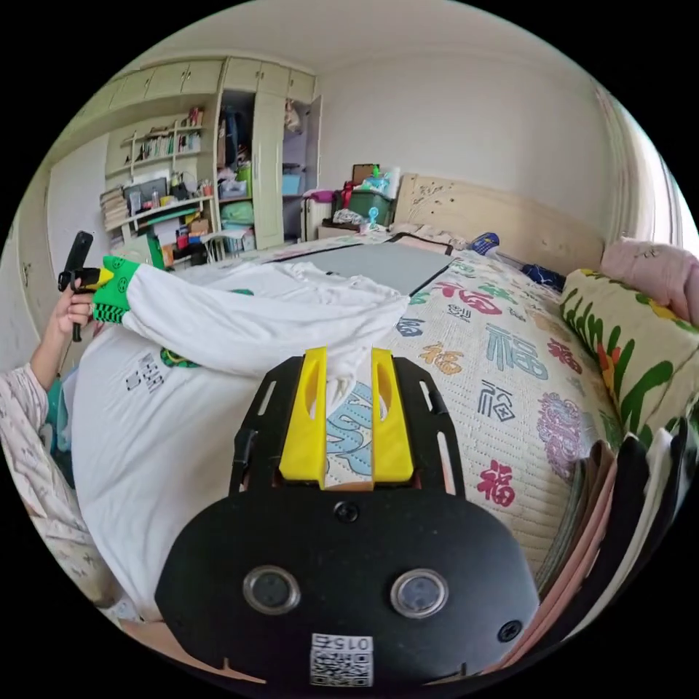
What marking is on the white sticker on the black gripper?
The sticker has a QR code with a short printed label beside it.
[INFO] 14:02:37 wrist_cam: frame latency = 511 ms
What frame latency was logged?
The logged frame latency was 511 ms.
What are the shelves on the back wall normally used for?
Shelves are normally used for storing books and other items.
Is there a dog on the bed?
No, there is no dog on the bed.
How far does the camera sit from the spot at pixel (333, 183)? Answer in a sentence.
It's roughly 8.3 ft from the lens.
